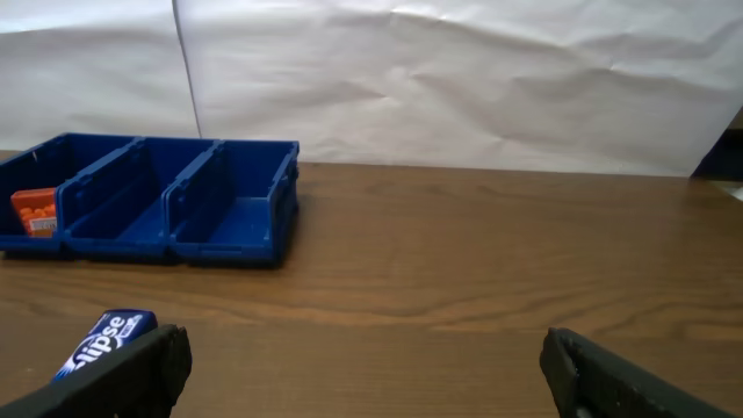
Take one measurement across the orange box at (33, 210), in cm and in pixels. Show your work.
Real size ≈ 4.6 cm
Opposite edges: (32, 189), (36, 235)
Size in pixels = sqrt((36 - 32)^2 + (235 - 189)^2) = 46 px
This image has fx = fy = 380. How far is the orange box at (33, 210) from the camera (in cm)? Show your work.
Distance = focal length * real size / size in pixels = 380 * 4.6 / 46 = 38.0 cm
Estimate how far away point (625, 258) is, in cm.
41.3
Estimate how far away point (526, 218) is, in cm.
48.1
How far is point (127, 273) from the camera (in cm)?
37.2
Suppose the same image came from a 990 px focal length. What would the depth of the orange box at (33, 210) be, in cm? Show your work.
Distance = focal length * real size / size in pixels = 990 * 4.6 / 46 = 99.0 cm
